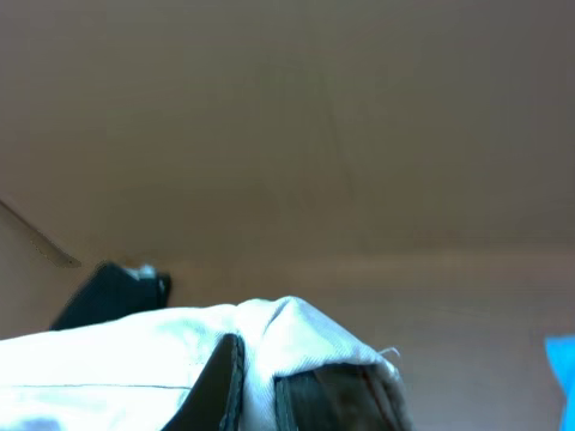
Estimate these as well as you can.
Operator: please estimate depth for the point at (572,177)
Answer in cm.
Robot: 62 cm.
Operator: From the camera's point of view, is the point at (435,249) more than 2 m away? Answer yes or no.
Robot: No.
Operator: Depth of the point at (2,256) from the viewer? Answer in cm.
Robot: 98 cm.
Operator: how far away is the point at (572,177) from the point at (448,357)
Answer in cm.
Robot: 33 cm.
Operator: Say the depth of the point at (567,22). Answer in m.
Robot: 0.48 m.
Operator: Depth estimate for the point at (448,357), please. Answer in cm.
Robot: 63 cm.
